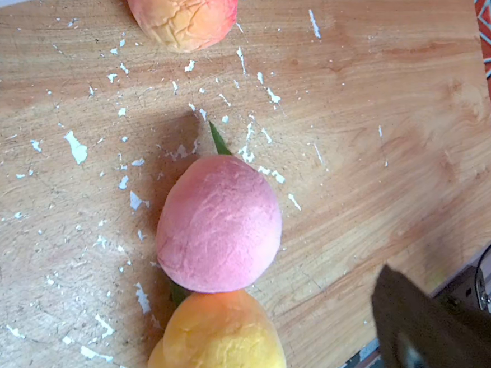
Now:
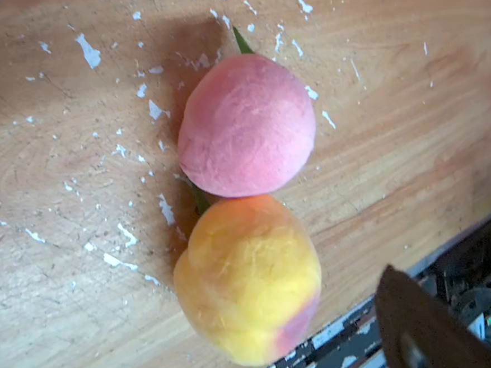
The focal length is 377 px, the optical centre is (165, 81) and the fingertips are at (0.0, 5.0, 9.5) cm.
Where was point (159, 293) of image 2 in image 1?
out of view
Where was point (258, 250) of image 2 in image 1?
[229, 349]
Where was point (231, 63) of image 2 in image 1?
[207, 165]
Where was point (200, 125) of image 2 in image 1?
[178, 226]
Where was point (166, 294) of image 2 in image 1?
out of view
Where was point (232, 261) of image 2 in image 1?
[205, 360]
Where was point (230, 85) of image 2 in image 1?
[206, 190]
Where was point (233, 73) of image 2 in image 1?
[209, 178]
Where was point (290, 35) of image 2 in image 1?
[260, 123]
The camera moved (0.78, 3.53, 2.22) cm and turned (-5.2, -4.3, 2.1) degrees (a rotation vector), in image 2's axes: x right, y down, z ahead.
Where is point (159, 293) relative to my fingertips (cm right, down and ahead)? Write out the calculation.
Same point in image 1: out of view, so can't triangulate
Depth ~ 23.6 cm
Right of the camera ~ -0.4 cm
Down from the camera ~ 12.5 cm
Offset = (right, down, depth) - fingertips = (-0.4, 12.5, 23.6) - (0.0, 5.0, 9.5) = (-0.4, 7.5, 14.1) cm
Between the fingers? no
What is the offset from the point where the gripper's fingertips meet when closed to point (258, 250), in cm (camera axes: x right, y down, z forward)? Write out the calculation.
Same point in image 1: (229, 349)
Lens distortion: small, but non-square pixels can throw off triangulation
Depth ~ 18.7 cm
Right of the camera ~ 4.6 cm
Down from the camera ~ 7.9 cm
Offset = (right, down, depth) - fingertips = (4.6, 7.9, 18.7) - (0.0, 5.0, 9.5) = (4.6, 2.9, 9.2) cm
Between the fingers? no
